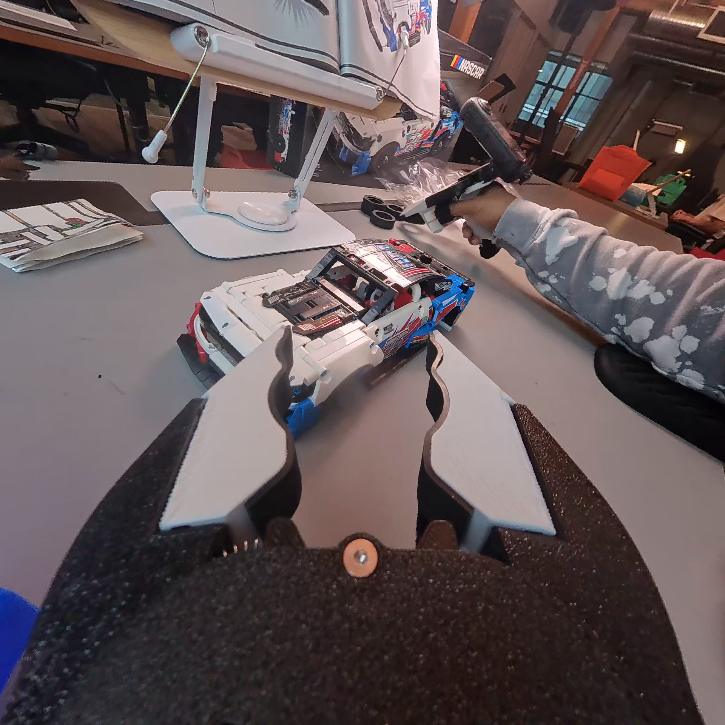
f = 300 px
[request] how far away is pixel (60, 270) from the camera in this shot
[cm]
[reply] It's about 25 centimetres away.
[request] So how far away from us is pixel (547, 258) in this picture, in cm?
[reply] Close to 41 centimetres.
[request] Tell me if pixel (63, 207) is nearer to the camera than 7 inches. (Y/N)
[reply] N
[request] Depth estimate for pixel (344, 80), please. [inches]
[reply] Looks like 12 inches.
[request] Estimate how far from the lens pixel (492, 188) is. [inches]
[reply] It's about 18 inches away.
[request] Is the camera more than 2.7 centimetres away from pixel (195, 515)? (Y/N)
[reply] Y
